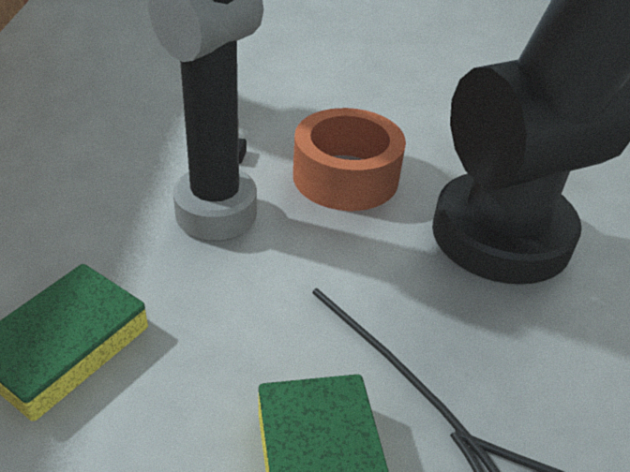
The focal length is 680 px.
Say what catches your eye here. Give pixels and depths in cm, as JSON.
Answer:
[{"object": "sponge", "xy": [56, 340], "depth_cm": 47.1}]

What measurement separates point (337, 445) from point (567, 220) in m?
0.304

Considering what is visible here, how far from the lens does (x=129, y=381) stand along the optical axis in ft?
1.584

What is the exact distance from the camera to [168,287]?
555 mm

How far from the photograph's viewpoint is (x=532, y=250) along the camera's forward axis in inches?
22.18

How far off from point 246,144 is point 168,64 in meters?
0.217

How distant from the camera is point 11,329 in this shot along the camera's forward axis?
47.6 centimetres

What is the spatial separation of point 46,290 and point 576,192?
0.503 m

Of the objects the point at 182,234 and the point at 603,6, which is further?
the point at 182,234

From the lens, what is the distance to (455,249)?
0.585 metres

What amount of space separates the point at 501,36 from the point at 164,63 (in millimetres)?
459

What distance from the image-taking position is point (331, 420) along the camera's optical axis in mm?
432

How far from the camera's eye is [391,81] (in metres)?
0.832

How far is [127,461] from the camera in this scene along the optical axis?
0.437m

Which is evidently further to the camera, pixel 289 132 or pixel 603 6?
pixel 289 132

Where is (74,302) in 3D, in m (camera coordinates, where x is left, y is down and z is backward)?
(0.180, 0.050, -0.499)

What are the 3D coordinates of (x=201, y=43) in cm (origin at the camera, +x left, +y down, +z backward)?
(7.9, -13.4, -46.7)

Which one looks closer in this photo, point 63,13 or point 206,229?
point 206,229
